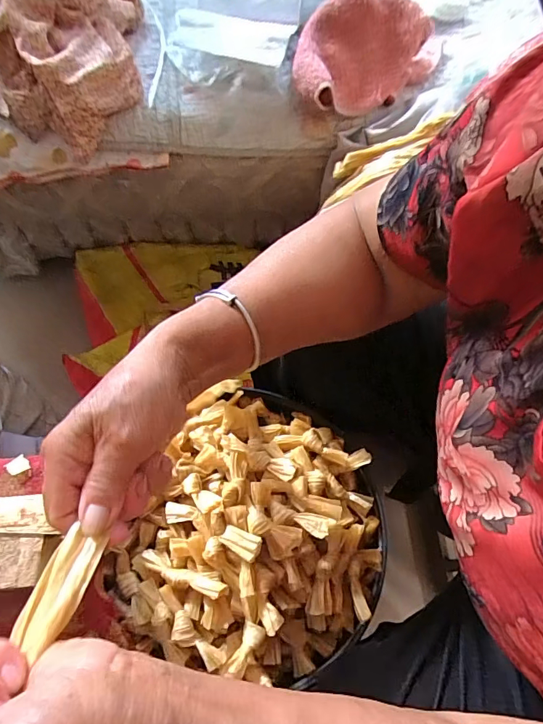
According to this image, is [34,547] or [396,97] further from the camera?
[396,97]

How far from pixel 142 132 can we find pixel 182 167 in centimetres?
6.3

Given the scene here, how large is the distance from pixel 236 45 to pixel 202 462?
0.523 metres

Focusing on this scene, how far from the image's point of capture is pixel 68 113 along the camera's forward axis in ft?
1.848

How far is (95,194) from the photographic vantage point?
66.4cm

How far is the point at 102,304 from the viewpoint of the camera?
89.0 centimetres

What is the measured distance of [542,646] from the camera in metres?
0.211

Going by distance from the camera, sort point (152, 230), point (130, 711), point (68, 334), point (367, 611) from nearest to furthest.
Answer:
point (130, 711) → point (367, 611) → point (152, 230) → point (68, 334)

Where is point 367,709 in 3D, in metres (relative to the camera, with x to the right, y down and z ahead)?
(0.053, 0.192, 0.215)

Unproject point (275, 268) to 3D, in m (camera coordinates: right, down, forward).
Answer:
(0.001, -0.062, 0.310)

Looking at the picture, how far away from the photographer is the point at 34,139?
0.592 m

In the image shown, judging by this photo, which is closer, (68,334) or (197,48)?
(197,48)

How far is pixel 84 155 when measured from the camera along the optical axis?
23.67 inches

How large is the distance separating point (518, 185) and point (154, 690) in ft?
0.861

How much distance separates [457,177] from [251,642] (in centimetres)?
36.9

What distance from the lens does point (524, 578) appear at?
0.218 metres

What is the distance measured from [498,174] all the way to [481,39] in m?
0.638

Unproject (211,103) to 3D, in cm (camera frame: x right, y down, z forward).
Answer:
(-8.2, -33.2, 60.9)

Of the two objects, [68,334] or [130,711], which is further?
[68,334]

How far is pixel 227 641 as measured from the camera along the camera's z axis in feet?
1.183

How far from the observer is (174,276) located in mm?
944

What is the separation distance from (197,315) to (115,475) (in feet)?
0.367

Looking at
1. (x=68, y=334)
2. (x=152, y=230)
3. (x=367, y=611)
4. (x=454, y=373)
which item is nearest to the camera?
(x=454, y=373)
